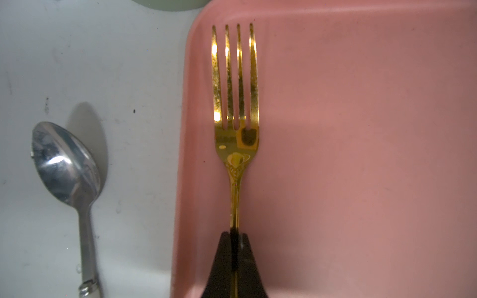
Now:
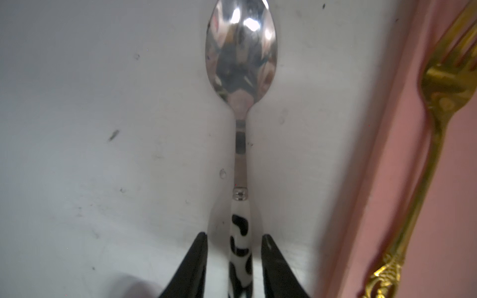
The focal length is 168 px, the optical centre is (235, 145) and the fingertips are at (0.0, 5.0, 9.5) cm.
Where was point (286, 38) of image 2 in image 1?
[112, 142]
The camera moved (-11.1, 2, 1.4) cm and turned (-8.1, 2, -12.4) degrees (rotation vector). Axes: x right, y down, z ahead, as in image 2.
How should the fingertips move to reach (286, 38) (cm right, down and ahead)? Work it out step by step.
Match in image 1: (112, 142)
Lens distortion: small
Without the rotation = (112, 142) rotated by (8.1, -2, 12.4) degrees = (106, 89)
Shift in x = 106 - 286 = -180 px
Pixels from centre = 106 - 235 = -129 px
Depth = (focal length · move right - pixels from centre · move ahead) / shift = (168 · (-11.1) - (-129) · 1.4) / (-180) = (-1864.8 - (-180.6)) / (-180) = -1684.2 / (-180) = 9.4 cm
Right of the camera ≈ 2.9 cm
Down from the camera ≈ -5.6 cm
From the fingertips = (right, down, depth) - fingertips = (2.9, -5.6, 9.4) - (0.0, 5.0, 9.5) = (2.9, -10.6, -0.1) cm
Between the fingers? no
